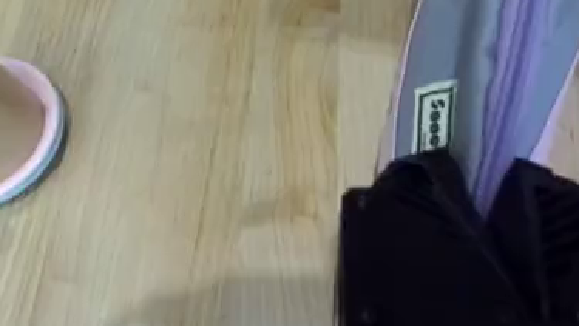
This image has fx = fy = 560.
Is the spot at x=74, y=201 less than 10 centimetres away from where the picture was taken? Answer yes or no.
No
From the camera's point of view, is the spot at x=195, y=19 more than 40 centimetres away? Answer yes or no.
No
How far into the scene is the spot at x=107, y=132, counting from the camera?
Depth: 29.7 centimetres.
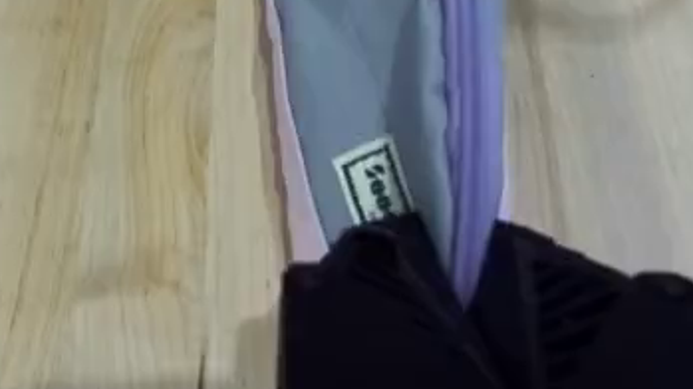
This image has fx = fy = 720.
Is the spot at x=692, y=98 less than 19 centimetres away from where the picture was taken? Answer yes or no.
No
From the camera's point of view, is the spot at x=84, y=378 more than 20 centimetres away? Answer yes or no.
Yes
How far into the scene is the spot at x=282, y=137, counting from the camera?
Depth: 28.1 centimetres.
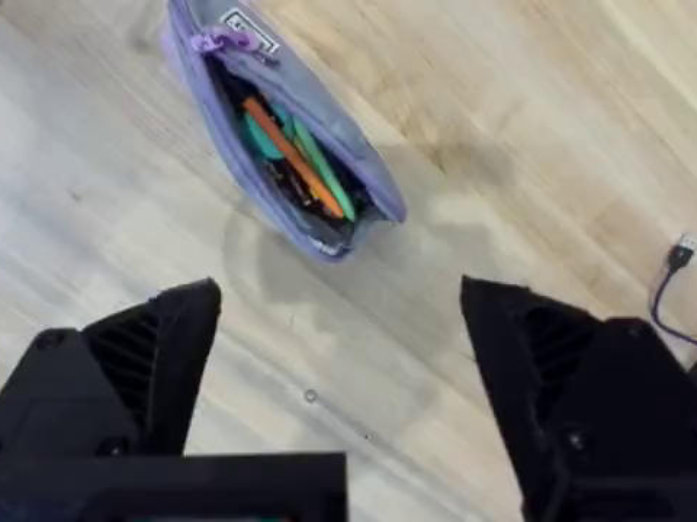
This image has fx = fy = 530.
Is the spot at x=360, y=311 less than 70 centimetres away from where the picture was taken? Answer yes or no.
Yes
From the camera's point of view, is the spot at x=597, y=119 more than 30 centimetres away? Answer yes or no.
Yes
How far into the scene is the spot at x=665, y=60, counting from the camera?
Depth: 44.7 centimetres.
